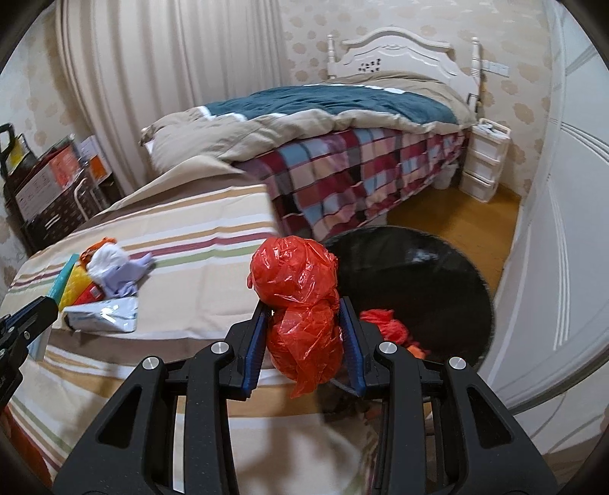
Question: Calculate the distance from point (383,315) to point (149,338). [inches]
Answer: 12.1 inches

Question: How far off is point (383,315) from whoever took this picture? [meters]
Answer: 0.332 meters

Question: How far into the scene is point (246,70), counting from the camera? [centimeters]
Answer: 170.3 centimeters

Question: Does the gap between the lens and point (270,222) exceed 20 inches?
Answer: no

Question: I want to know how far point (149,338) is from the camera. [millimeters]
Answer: 162 millimeters

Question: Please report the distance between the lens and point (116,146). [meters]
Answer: 1.277 meters

